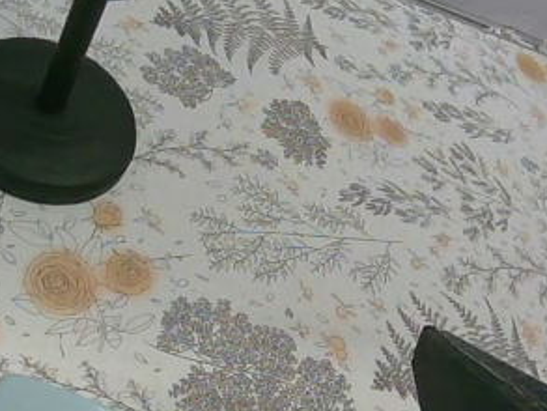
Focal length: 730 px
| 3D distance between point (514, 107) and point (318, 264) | 13.2 inches |
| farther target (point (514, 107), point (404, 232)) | point (514, 107) |
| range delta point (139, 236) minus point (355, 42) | -8.7 inches |
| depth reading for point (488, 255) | 23.1 inches |
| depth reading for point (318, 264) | 19.3 inches |
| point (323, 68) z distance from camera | 24.0 inches |
